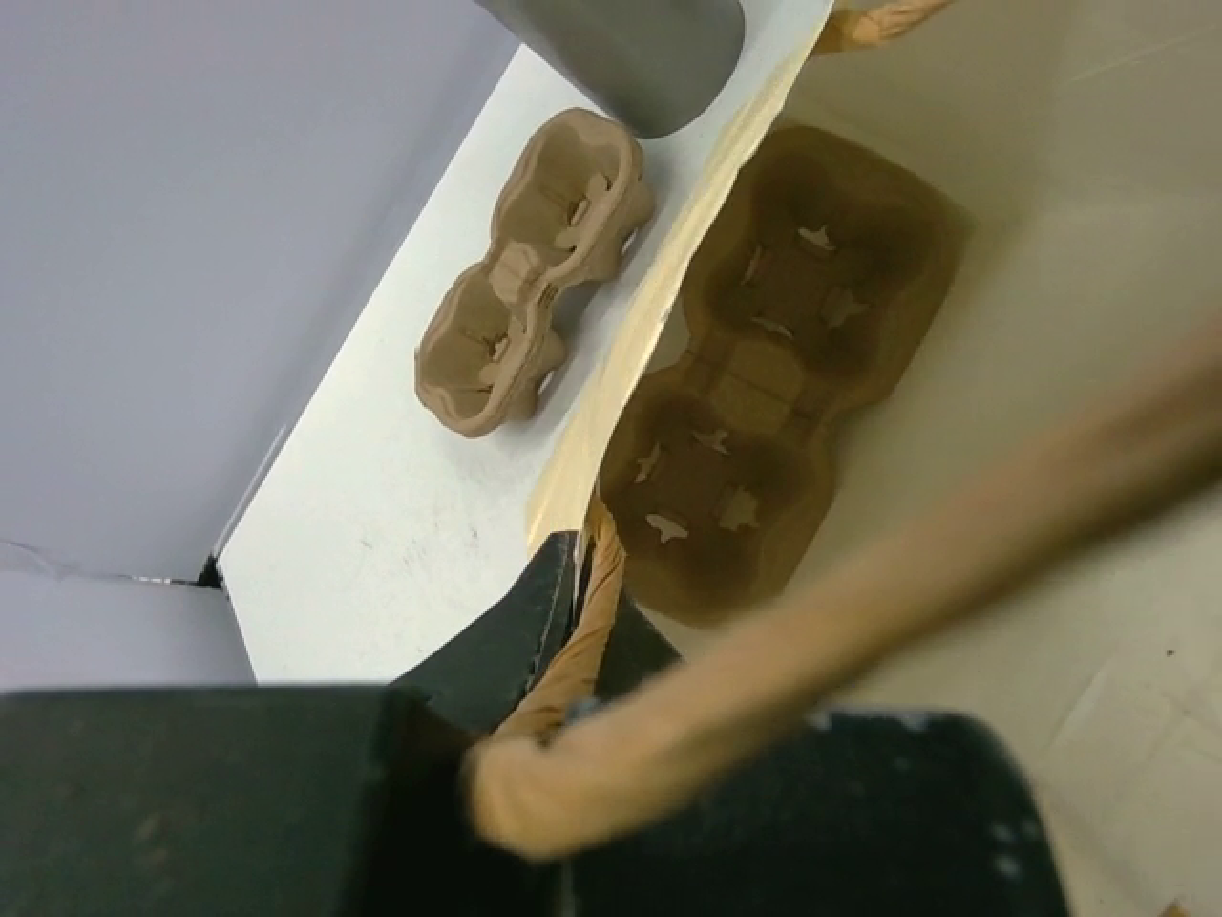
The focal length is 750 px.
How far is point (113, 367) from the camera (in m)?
0.637
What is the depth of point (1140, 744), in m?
0.268
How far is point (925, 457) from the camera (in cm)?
31.4
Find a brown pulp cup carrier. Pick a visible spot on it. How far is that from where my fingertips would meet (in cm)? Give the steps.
Where the fingertips would meet: pixel (581, 553), depth ≈ 14.9 cm
Brown pulp cup carrier: pixel (575, 199), depth ≈ 50.3 cm
Forward = object depth - fingertip depth = 50.3 - 14.9 = 35.4 cm
Right of the fingertips ≈ -1.6 cm
Down from the fingertips ≈ -19.6 cm
Total distance = √(forward² + right² + down²) = √(35.4² + (-1.6)² + (-19.6)²) = 40.5 cm
